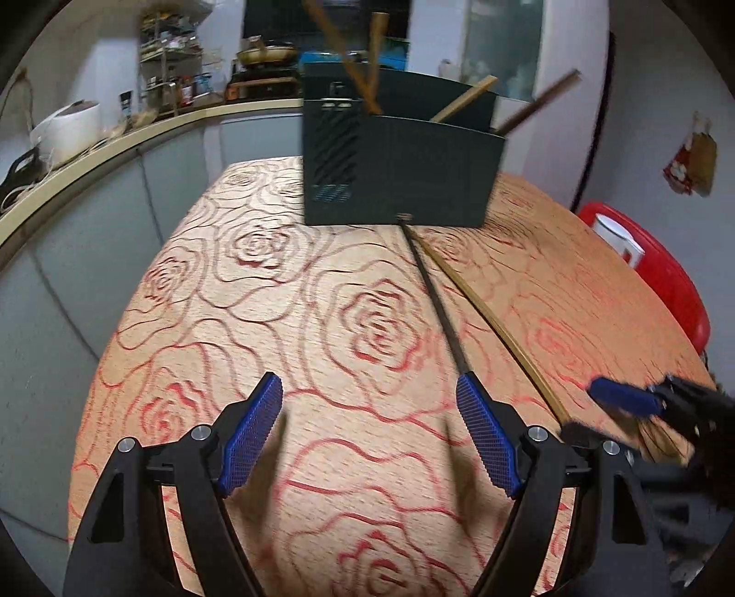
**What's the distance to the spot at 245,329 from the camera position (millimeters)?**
It's about 171mm away.

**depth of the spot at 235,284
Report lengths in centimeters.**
20.1cm or so.

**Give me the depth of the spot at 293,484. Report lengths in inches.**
It's roughly 4.2in from the lens.

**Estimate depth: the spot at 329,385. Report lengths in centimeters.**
About 14.7cm.

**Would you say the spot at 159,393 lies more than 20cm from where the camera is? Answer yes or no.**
No

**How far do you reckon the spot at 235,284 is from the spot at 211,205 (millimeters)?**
Somewhere around 183mm.

